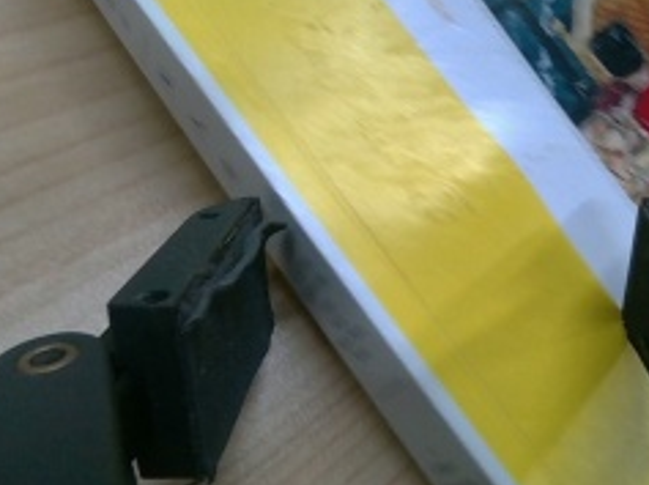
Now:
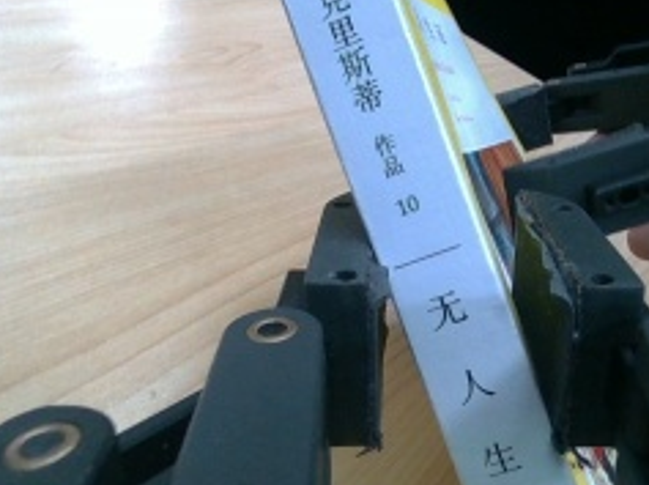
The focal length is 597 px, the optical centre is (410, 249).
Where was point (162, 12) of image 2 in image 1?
out of view
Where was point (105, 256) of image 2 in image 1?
out of view
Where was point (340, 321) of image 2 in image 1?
on the gripper
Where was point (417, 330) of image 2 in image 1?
moved
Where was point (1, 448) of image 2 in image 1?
on the gripper
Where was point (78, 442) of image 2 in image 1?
on the gripper
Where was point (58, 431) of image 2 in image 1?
on the gripper
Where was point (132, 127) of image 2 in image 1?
out of view
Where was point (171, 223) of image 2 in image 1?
out of view
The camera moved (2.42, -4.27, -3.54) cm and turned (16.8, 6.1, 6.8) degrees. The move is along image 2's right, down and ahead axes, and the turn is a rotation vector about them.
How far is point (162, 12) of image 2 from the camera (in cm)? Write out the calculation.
In image 1: out of view, so can't triangulate
Estimated depth: about 36.8 cm
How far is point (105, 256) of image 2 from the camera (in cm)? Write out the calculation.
In image 1: out of view, so can't triangulate
Estimated depth: about 21.1 cm
